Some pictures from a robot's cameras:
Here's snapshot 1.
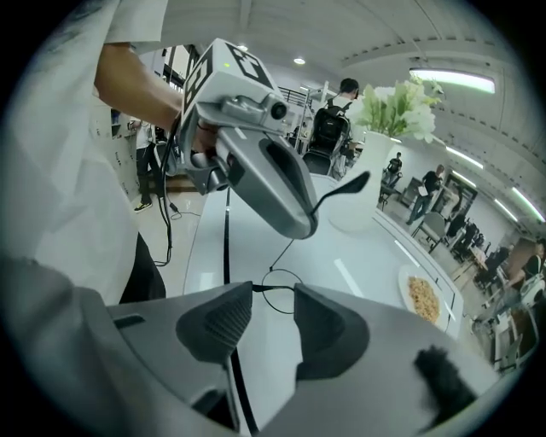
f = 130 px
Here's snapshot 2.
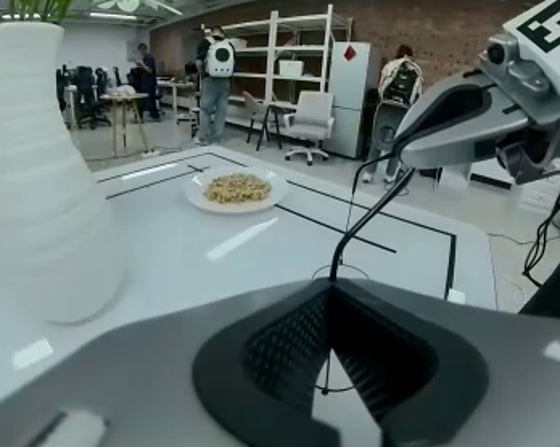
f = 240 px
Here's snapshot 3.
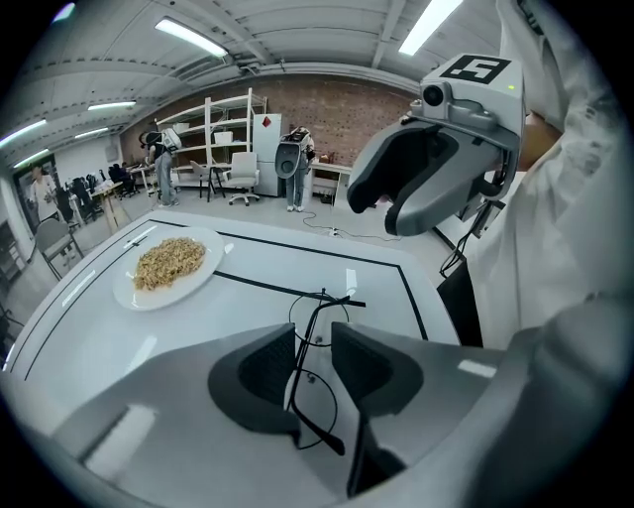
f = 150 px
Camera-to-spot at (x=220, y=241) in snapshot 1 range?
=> 0.183 metres
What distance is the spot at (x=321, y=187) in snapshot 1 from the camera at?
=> 0.493 metres
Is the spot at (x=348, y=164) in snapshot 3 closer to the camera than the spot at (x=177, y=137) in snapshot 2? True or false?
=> True
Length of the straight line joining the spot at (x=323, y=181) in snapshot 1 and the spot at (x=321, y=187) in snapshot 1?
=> 0.118 metres
